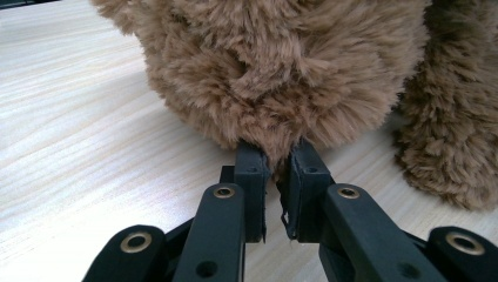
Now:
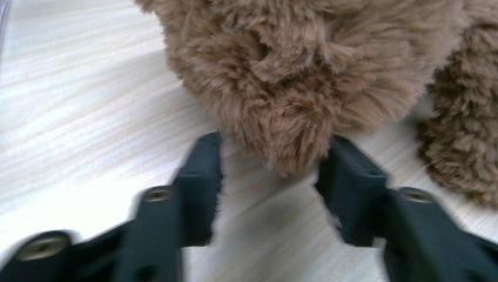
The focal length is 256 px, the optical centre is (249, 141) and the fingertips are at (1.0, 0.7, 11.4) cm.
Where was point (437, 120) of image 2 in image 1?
[410, 127]
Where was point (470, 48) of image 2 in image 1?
[433, 59]
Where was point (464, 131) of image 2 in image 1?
[434, 136]
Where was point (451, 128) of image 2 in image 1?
[422, 134]
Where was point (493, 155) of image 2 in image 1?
[462, 158]
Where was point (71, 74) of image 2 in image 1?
[52, 96]
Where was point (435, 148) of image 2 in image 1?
[409, 154]
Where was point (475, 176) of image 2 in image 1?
[447, 179]
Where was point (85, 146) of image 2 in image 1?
[68, 167]
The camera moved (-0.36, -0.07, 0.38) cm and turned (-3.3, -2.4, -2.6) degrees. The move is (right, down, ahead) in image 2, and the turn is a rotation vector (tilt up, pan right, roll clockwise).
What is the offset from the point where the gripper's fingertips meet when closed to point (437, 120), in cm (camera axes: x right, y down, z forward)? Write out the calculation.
In image 1: (410, 127)
Lens distortion: small, but the shift is too small to rely on once the turn is undone
Estimated depth ≈ 14.7 cm
Right of the camera ≈ 11.0 cm
Down from the camera ≈ -1.2 cm
Offset = (right, down, depth) − fingertips = (11.0, -1.2, 14.7) − (1.0, 0.7, 11.4) = (10.0, -1.9, 3.3) cm
Between the fingers? no
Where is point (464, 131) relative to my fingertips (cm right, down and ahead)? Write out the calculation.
In image 1: (434, 136)
Lens distortion: small
Without the rotation = (434, 136) rotated by (3.3, 2.4, 2.6) degrees = (452, 130)
Disparity in x = 452 − 464 = -12 px
Pixels from centre = 452 − 249 = 203 px
Depth = (focal length × move right − pixels from centre × move ahead) / disparity = (256 × (-0.36) − 203 × 0.38) / (-12) = (-92.16 − 77.14) / (-12) = -169.3 / (-12) = 14.1 cm
Right of the camera ≈ 12.0 cm
Down from the camera ≈ -0.6 cm
Offset = (right, down, depth) − fingertips = (12.0, -0.6, 14.1) − (1.0, 0.7, 11.4) = (11.0, -1.3, 2.7) cm
Between the fingers? no
